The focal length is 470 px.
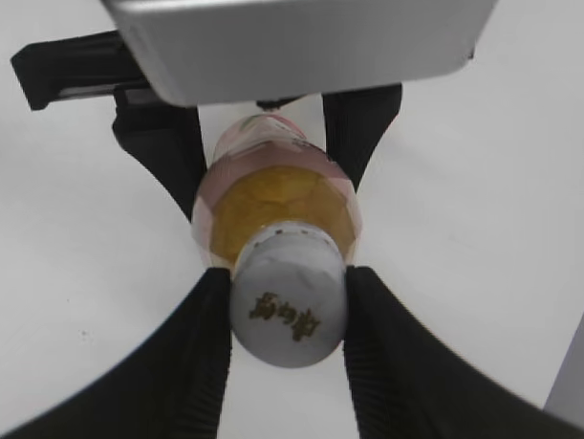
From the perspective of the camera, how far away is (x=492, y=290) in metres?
0.410

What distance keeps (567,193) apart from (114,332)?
40.3cm

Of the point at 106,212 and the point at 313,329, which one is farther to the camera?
the point at 106,212

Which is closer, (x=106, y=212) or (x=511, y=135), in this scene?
(x=106, y=212)

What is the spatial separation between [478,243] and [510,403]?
36.1 centimetres

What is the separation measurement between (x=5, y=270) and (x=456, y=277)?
0.330 meters

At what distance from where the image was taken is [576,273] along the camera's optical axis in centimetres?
44.2

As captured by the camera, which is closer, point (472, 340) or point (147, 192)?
point (147, 192)

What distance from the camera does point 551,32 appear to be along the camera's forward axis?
423 millimetres

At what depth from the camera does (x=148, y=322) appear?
31.6 centimetres

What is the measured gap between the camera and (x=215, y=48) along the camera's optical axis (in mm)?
76

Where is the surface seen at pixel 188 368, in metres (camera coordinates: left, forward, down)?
(0.017, 0.077, 0.024)

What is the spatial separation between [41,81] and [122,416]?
0.147 m

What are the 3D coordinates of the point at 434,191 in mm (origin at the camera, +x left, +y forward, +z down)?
(-118, 387, -23)

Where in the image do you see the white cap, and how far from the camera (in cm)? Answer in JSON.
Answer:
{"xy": [288, 310], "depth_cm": 10.2}

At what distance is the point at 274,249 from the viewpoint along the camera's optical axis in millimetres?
102

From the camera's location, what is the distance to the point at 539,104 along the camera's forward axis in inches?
16.56

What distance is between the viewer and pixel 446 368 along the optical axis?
0.250 ft
